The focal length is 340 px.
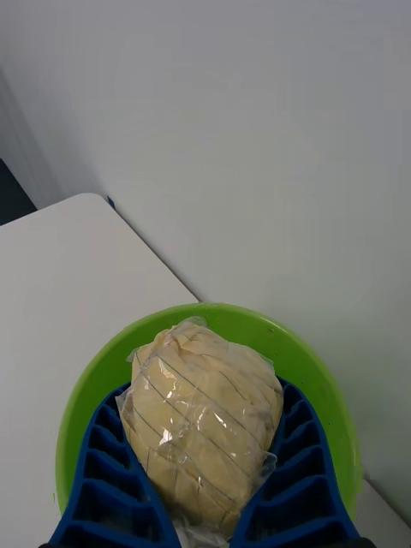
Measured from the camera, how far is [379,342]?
269 millimetres

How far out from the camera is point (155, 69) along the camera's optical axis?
331 millimetres

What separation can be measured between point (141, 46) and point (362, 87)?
0.795 feet

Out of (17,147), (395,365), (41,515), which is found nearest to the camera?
(395,365)

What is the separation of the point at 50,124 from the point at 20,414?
0.628 metres

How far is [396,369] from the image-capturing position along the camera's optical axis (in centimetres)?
26.8

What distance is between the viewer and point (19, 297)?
0.498m

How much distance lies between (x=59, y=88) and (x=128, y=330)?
0.553 m

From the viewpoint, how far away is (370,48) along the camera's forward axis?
0.174 meters

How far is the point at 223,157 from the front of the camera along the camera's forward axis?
1.034 ft

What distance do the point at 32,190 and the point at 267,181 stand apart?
160.2cm

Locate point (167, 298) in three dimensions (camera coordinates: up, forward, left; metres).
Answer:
(-0.032, 0.504, 0.051)

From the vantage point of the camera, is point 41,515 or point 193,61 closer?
point 193,61

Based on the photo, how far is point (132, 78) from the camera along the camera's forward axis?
0.375m

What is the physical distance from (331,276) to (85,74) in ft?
1.437

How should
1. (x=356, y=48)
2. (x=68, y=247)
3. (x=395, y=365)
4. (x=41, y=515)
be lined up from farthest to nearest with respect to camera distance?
(x=68, y=247) → (x=41, y=515) → (x=395, y=365) → (x=356, y=48)

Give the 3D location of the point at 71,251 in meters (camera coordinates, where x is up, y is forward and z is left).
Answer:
(0.042, 0.558, 0.217)

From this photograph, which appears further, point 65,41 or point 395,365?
point 65,41

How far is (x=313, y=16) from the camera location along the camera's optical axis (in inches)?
7.43

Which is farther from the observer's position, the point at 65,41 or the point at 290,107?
the point at 65,41

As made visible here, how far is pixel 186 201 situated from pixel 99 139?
0.777 ft

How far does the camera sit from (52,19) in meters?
0.468

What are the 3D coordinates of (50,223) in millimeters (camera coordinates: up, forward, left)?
(96, 598, 271)
